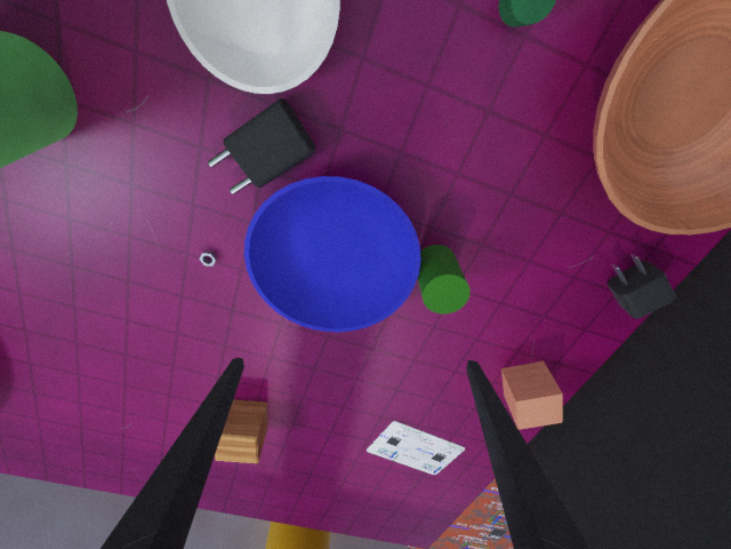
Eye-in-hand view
Tell me: the cylinder at (442,280) or the nut at (207,261), which is nearer the camera?
The cylinder
Where along the depth axis is the cube at (243,432), counting from the camera?
12in
Check whether the distance from the camera to the charger at (266,145) is below 20in. (yes/no)
Yes
Which is more close to camera, the point at (414,350) or the point at (214,214)?
The point at (214,214)
